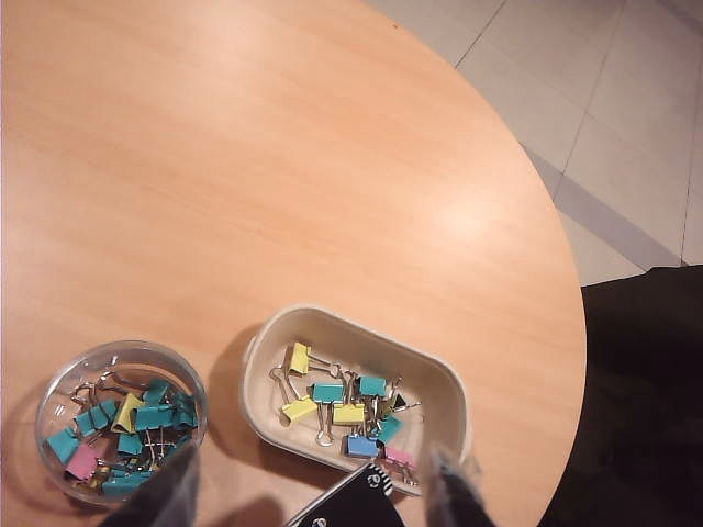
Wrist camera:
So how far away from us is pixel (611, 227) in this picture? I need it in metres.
1.753
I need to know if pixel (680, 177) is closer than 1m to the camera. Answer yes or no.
No
